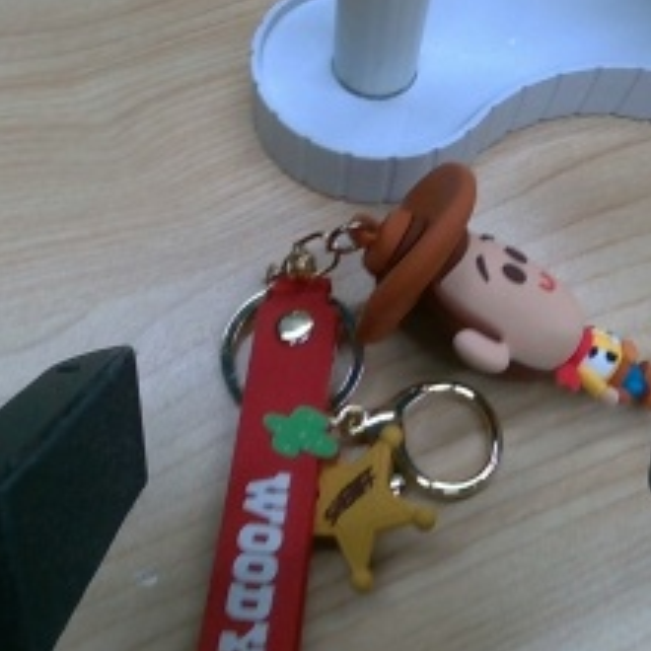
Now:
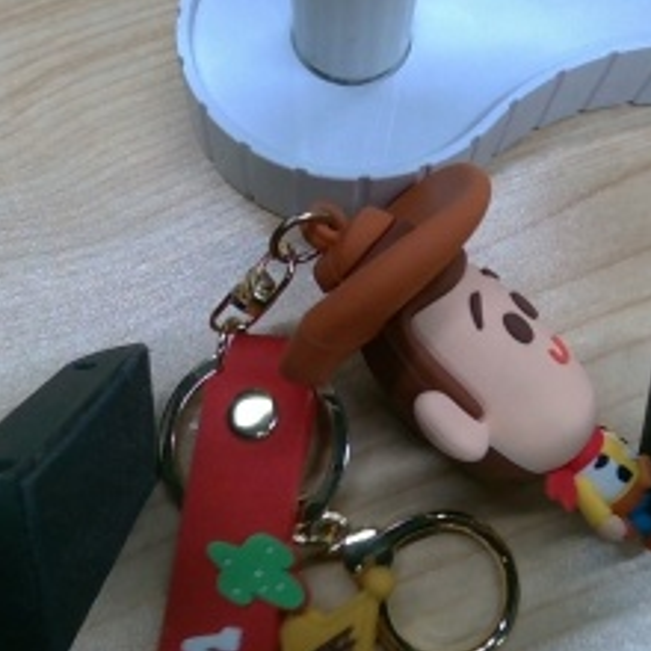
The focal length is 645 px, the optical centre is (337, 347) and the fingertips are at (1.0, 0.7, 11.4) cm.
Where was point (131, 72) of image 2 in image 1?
[208, 100]
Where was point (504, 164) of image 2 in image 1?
[488, 158]
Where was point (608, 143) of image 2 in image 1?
[562, 141]
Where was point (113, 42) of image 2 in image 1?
[193, 80]
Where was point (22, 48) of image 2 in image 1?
[125, 85]
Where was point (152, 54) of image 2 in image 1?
[223, 87]
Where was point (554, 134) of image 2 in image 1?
[523, 136]
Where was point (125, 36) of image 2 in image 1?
[202, 76]
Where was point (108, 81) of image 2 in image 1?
[191, 106]
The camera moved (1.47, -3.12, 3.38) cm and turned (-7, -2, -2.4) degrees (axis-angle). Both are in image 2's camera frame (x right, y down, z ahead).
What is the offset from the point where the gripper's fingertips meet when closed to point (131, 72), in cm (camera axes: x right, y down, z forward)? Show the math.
Match in image 1: (208, 100)
Lens distortion: small
Corrected for the turn = (208, 100) rotated by (7, 2, 2.4) degrees = (237, 2)
Parallax in x = 237 - 131 = 106 px
Pixels from centre = 237 - 337 = -100 px
Depth = (focal length * move right - pixels from centre * move ahead) / parallax = (645 * 1.47 - (-100) * 3.38) / 106 = (948.15 - (-338)) / 106 = 1286.15 / 106 = 12.1 cm
Right of the camera = (x - centre x) * depth / focal length = (131 - 337) * 12.1 / 645 = -3.9 cm
Down from the camera = (y - centre y) * depth / focal length = (72 - 347) * 12.1 / 645 = -5.2 cm
From the fingertips = (right, down, depth) - fingertips = (-3.9, -5.2, 12.1) - (1.0, 0.7, 11.4) = (-4.9, -5.9, 0.7) cm
Between the fingers? no
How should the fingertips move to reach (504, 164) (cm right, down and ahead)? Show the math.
Match in image 1: (488, 158)
Lens distortion: small
Corrected for the turn = (488, 158) rotated by (7, 2, 2.4) degrees = (529, 74)
Parallax in y = 74 - 164 = -90 px
Pixels from centre = 74 - 347 = -273 px
Depth = (focal length * move down - pixels from centre * move ahead) / parallax = (645 * (-3.12) - (-273) * 3.38) / (-90) = (-2012.4 - (-922.74)) / (-90) = -1089.66 / (-90) = 12.1 cm
Right of the camera = (x - centre x) * depth / focal length = (504 - 337) * 12.1 / 645 = 3.1 cm
Down from the camera = (y - centre y) * depth / focal length = (164 - 347) * 12.1 / 645 = -3.4 cm
From the fingertips = (right, down, depth) - fingertips = (3.1, -3.4, 12.1) - (1.0, 0.7, 11.4) = (2.1, -4.1, 0.7) cm
Between the fingers? no
